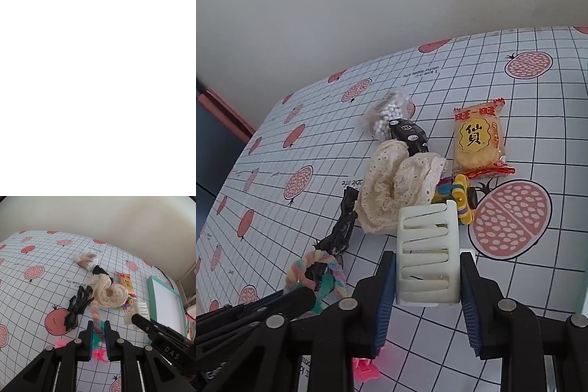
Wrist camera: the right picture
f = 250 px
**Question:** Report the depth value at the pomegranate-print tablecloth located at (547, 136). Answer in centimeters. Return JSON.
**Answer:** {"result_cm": 18.5}

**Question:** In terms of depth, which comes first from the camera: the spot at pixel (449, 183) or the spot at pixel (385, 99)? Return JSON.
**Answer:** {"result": "spot at pixel (449, 183)"}

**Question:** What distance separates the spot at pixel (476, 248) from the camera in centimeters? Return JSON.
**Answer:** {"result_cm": 17.5}

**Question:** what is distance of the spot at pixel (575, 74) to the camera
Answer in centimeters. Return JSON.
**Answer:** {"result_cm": 19.8}

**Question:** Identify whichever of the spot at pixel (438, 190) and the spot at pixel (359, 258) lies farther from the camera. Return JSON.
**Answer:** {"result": "spot at pixel (359, 258)"}

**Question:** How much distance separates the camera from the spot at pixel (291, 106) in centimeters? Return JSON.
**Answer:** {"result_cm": 67.2}

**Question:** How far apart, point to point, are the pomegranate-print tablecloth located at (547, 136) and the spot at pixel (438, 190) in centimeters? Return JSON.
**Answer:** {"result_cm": 11.9}

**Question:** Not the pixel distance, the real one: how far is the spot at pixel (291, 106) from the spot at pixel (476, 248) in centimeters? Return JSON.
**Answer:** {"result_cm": 69.5}

